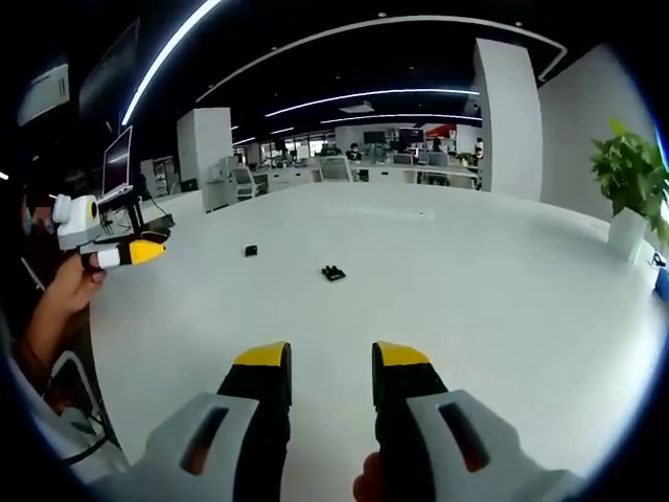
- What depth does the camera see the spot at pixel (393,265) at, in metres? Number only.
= 0.271
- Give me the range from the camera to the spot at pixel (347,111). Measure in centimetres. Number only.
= 479.8
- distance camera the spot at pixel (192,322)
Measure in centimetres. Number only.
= 18.5
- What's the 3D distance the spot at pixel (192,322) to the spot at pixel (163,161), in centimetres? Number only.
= 599.0
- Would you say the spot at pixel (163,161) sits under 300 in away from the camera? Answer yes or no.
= yes
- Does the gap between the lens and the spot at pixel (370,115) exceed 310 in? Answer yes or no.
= no
